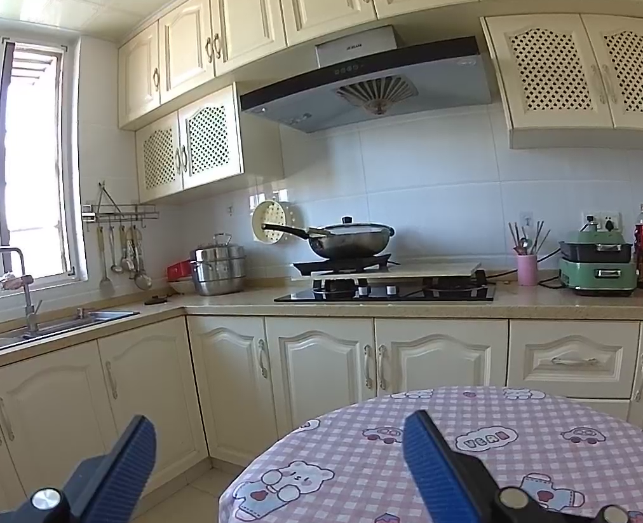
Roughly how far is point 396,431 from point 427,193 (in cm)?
126.3

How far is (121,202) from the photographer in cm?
190.5

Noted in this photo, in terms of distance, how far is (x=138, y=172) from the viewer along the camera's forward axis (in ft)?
6.595

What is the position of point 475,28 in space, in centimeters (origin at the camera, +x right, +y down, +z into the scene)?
(60.1, -89.7, 121.9)

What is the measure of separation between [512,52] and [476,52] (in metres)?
0.246

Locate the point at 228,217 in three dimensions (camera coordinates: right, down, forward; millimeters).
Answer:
(-507, -251, 2116)

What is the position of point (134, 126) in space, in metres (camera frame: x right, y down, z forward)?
(-1.011, -0.790, 1.924)

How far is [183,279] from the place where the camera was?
6.610 ft

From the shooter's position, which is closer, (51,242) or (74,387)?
(74,387)

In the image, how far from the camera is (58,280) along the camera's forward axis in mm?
1610

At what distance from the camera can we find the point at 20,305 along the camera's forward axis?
4.375ft

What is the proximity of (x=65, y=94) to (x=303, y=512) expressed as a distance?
2.255 m

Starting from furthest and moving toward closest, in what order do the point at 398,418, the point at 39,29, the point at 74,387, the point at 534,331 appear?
the point at 39,29
the point at 74,387
the point at 534,331
the point at 398,418

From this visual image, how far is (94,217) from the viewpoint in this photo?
5.713 feet

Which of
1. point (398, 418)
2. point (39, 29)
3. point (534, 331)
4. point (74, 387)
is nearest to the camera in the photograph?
point (398, 418)

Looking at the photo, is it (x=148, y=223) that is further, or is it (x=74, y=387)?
(x=148, y=223)

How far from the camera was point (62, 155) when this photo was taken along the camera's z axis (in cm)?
169.9

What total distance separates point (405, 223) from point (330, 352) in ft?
2.348

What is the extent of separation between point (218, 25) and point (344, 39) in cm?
63.2

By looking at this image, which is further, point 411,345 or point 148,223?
point 148,223

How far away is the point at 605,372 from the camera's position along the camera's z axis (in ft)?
2.758

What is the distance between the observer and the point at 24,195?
1.535 m

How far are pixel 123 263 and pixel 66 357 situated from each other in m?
0.923
